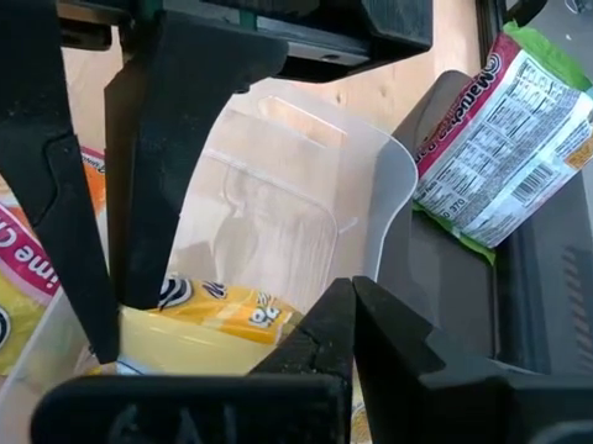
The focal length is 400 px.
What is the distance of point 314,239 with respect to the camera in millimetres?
278

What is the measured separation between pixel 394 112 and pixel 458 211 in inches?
4.35

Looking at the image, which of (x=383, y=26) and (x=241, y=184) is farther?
(x=241, y=184)

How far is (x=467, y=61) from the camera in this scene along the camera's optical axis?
17.00 inches

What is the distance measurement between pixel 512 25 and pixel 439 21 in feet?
0.657

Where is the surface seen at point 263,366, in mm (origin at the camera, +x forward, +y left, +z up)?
(60, 5, -22)

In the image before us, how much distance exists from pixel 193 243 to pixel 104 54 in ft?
0.460

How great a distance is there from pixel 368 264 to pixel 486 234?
0.361 feet

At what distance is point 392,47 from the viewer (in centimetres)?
11.7

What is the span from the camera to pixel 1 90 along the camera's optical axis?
0.069 m

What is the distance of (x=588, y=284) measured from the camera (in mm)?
264

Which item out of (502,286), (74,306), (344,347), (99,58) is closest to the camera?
(344,347)

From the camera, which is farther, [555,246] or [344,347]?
[555,246]

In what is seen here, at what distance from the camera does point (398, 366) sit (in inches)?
2.55

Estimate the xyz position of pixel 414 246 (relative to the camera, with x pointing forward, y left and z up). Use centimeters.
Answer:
(31.0, -9.2, -1.9)

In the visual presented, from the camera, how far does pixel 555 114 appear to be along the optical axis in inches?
10.27

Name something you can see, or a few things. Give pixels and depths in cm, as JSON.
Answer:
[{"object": "tub", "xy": [282, 185], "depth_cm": 28.4}]

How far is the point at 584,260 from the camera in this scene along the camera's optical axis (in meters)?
0.270
